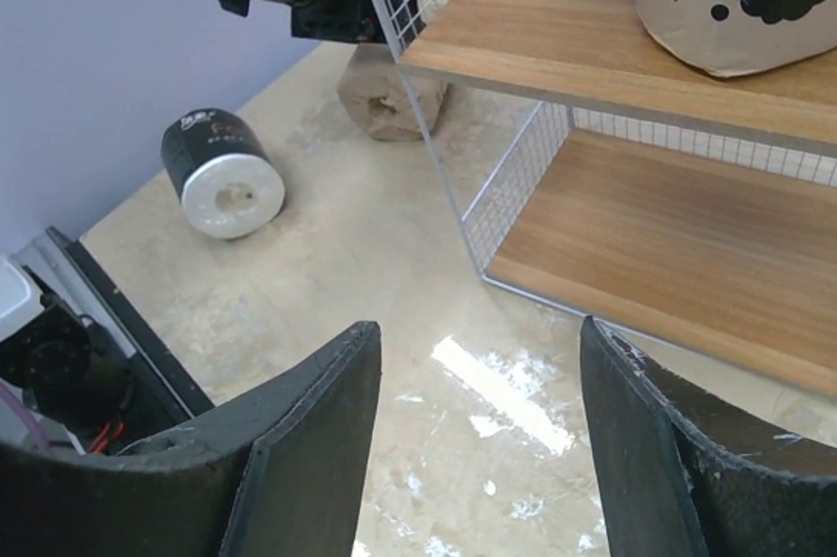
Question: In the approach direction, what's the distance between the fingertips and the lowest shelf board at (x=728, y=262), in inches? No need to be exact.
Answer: 9 inches

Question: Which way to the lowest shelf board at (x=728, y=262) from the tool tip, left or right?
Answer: right

